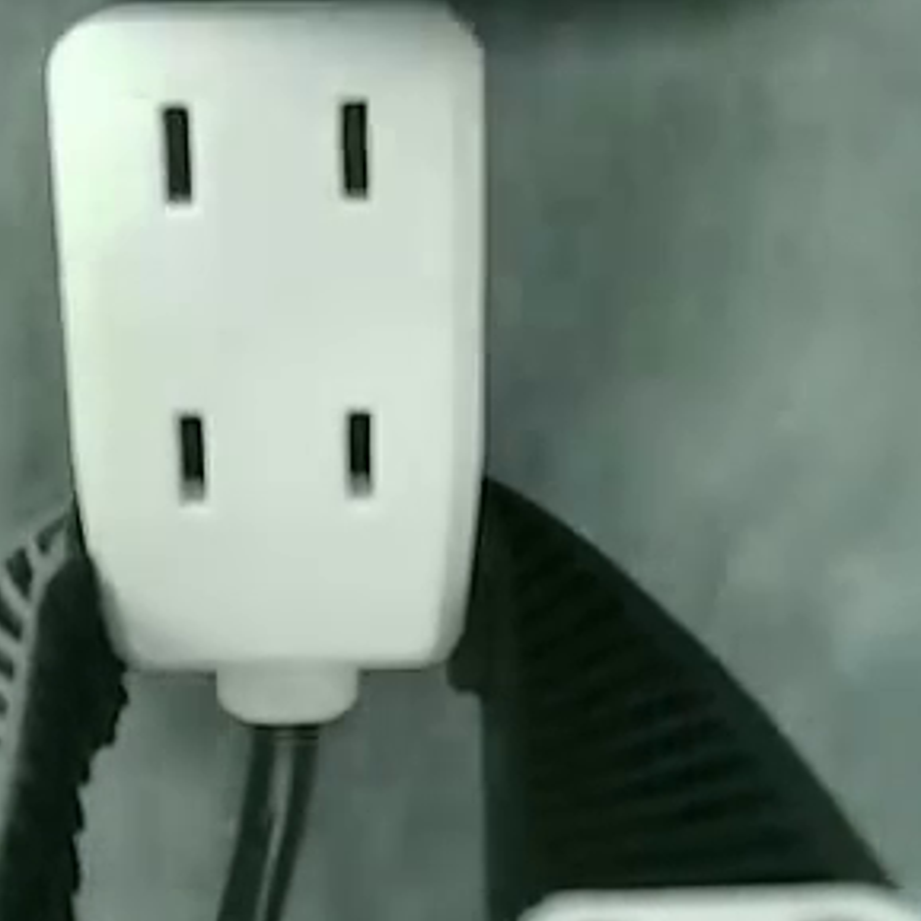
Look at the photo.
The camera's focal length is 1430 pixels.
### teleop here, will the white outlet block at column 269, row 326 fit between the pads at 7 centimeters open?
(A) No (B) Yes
(B)

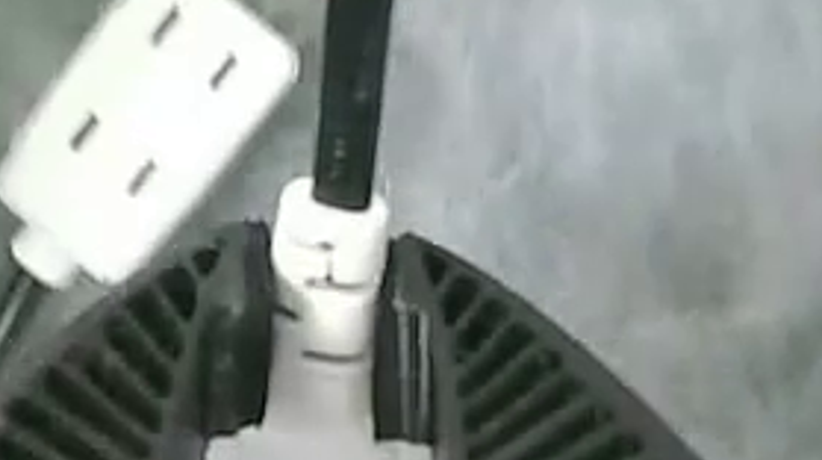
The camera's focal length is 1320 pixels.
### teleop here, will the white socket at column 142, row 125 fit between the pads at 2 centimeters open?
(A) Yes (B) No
(B)

